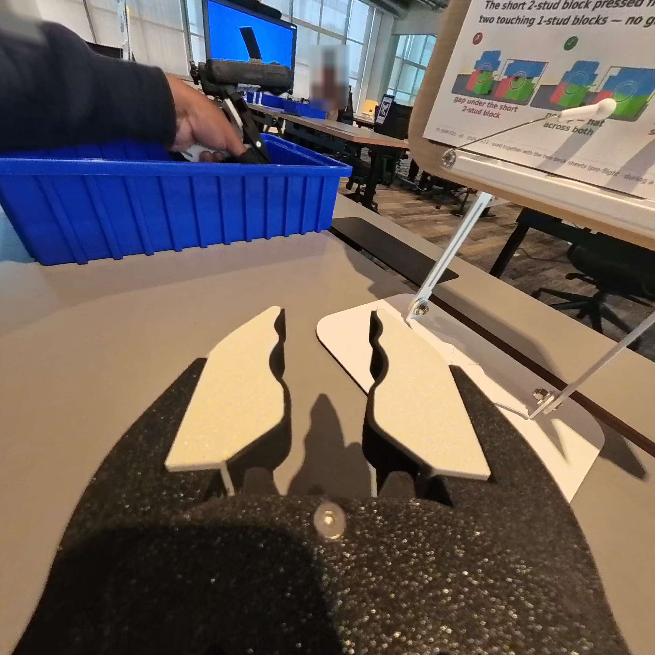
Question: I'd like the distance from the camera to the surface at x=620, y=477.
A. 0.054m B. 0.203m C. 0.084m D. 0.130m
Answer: B

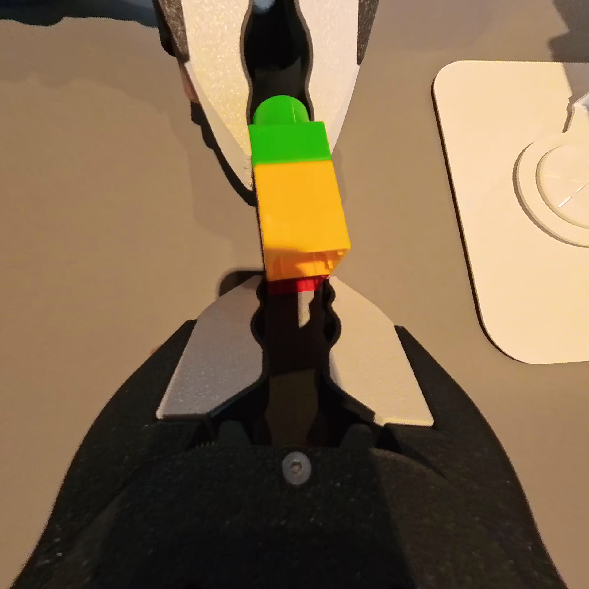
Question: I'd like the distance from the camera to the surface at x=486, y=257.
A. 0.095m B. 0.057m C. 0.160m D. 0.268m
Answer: C

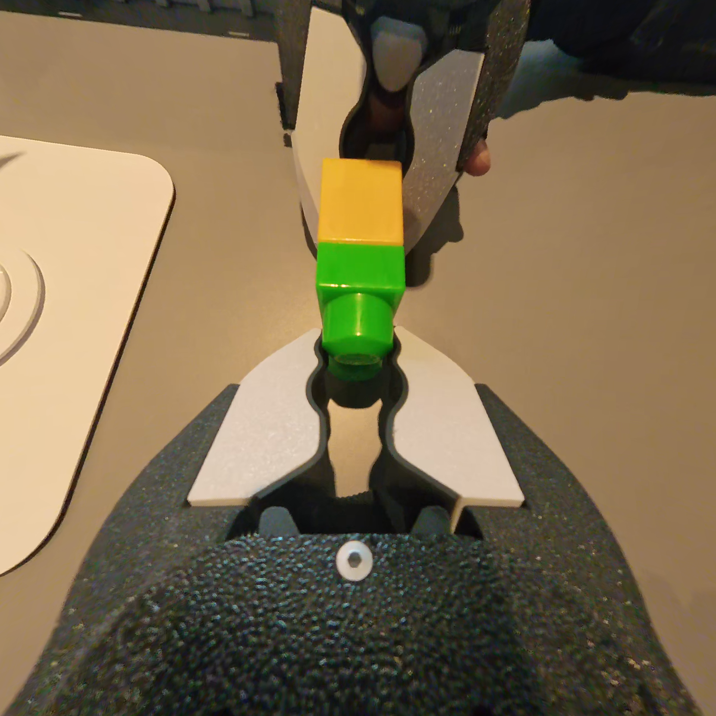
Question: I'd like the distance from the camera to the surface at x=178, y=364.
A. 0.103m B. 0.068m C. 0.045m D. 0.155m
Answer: D

